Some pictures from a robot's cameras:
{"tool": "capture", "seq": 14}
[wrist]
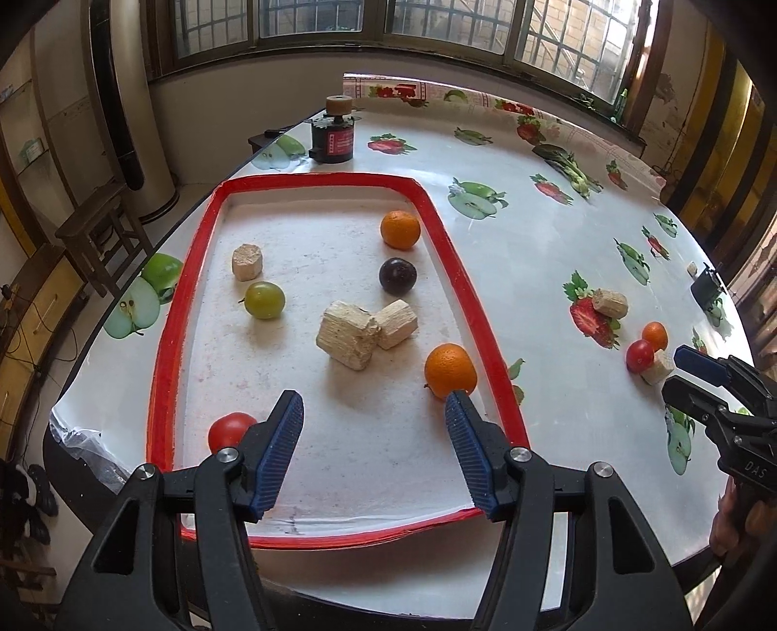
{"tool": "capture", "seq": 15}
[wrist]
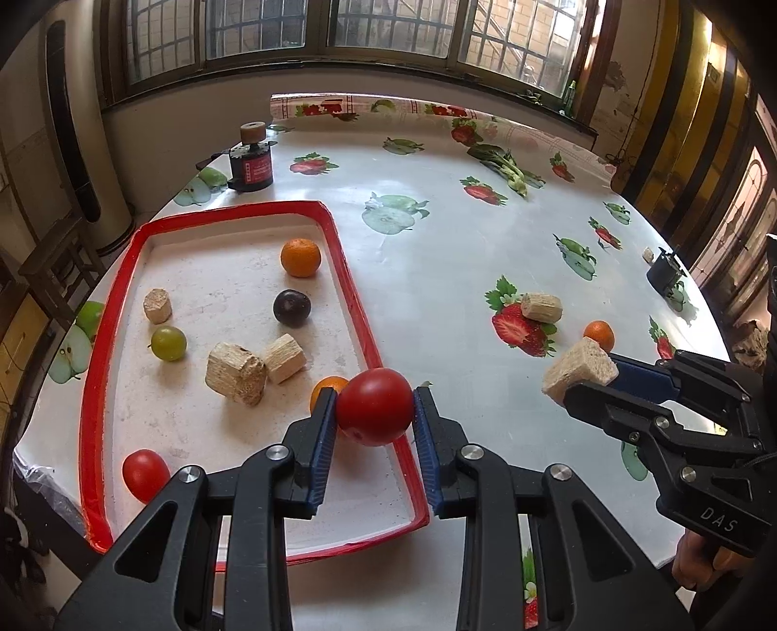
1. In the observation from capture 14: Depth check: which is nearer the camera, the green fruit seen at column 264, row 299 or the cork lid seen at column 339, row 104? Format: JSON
{"value": "green fruit"}
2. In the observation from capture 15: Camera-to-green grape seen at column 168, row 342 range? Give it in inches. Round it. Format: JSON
{"value_in": 7}
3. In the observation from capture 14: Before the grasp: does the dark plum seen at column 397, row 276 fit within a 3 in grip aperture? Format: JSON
{"value": true}
